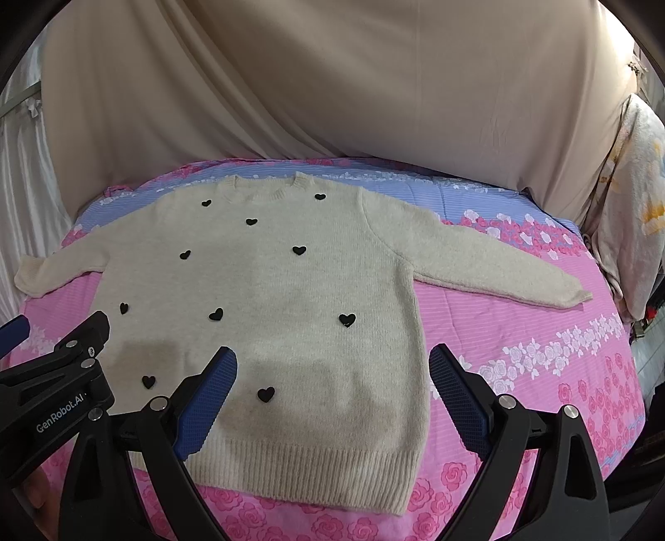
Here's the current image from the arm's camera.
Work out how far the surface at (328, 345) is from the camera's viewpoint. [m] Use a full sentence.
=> From the viewpoint of this photo, the surface at (328, 345) is 0.289 m away.
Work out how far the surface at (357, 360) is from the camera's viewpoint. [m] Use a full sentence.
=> The camera is separated from the surface at (357, 360) by 0.277 m.
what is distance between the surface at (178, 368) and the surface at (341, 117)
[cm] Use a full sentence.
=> The surface at (178, 368) and the surface at (341, 117) sit about 52.7 cm from each other.
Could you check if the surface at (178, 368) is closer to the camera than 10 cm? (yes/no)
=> No.
